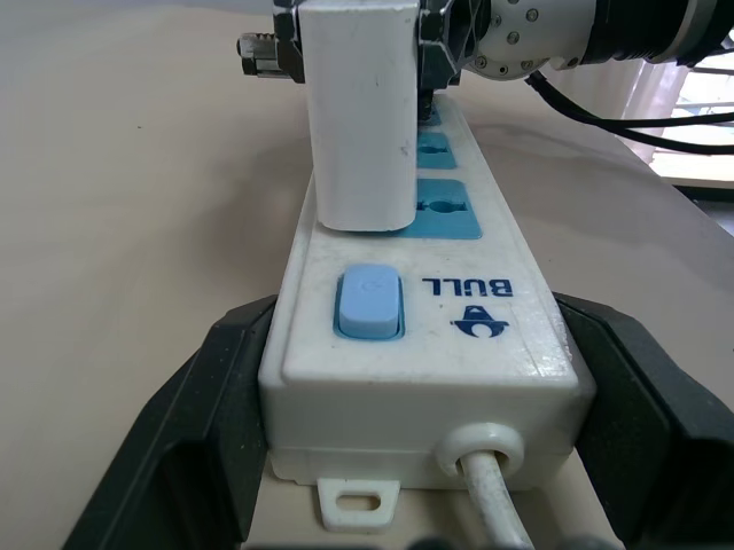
Verify: width of the rounded blue switch @ x=371, y=285 > 0.9 inches? Reply YES or NO.
Answer: NO
